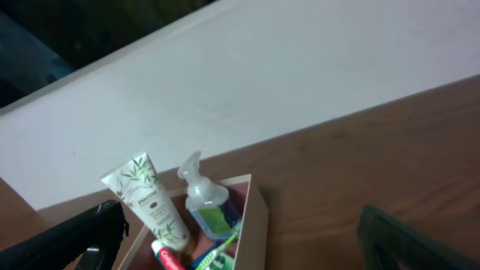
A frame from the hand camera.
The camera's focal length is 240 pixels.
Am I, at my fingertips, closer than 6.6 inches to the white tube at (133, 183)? no
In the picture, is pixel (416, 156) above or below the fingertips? above
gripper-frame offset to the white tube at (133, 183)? 6.5 inches left, 6.3 inches down and 9.6 inches forward
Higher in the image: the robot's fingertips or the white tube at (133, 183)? the white tube at (133, 183)
